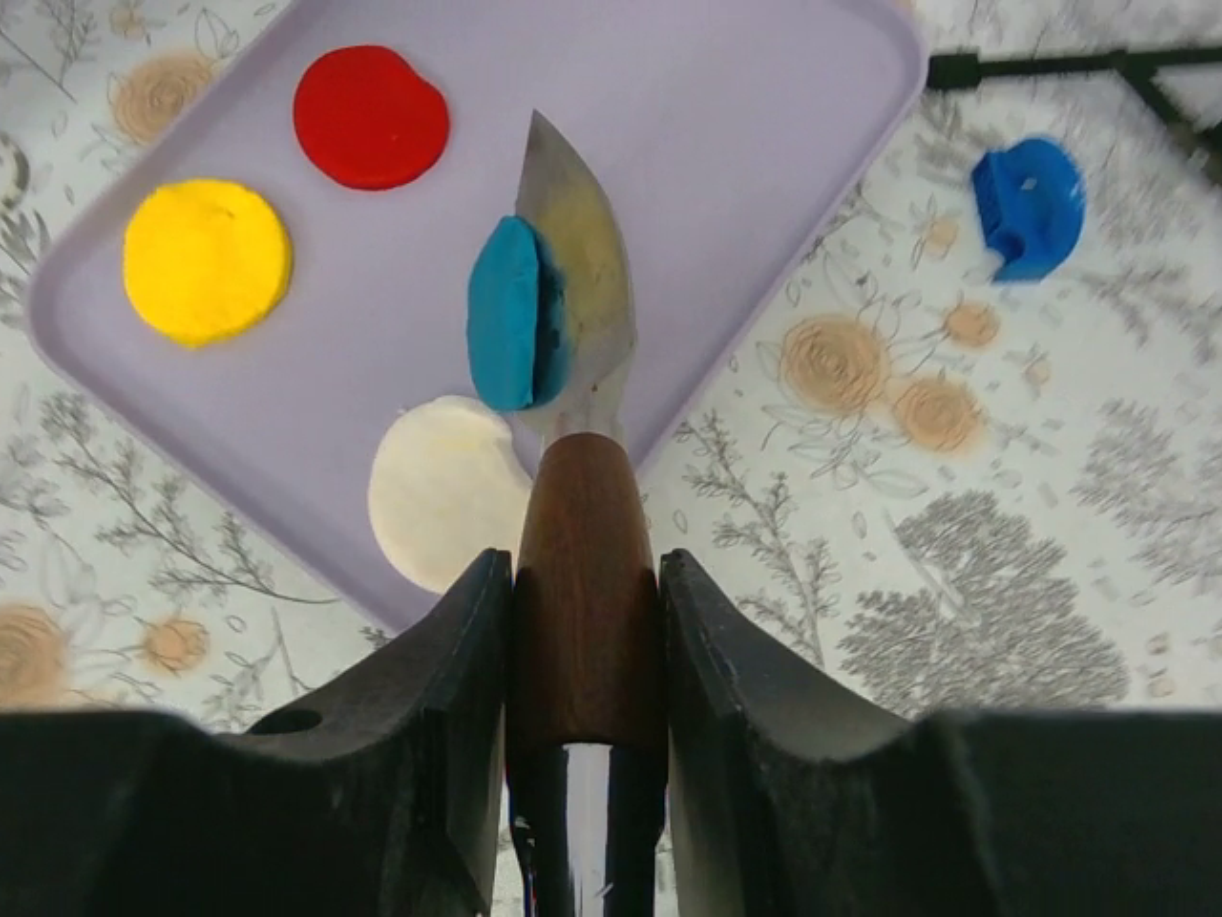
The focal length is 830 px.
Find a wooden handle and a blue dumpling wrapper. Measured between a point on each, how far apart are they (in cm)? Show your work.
Wooden handle: at (590, 639), depth ~ 12.0 cm
Blue dumpling wrapper: at (518, 291), depth ~ 24.0 cm
Offset in the image plane ~ 7.9 cm
Depth offset = 24.0 - 12.0 = 12.0 cm
Total distance = sqrt(offset in the image plane**2 + depth offset**2) = sqrt(7.9**2 + 12.0**2) = 14.4 cm
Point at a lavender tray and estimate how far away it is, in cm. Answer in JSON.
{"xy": [726, 104], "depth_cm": 32.4}
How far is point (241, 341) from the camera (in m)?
0.297
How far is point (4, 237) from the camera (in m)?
0.310
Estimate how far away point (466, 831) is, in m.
0.082
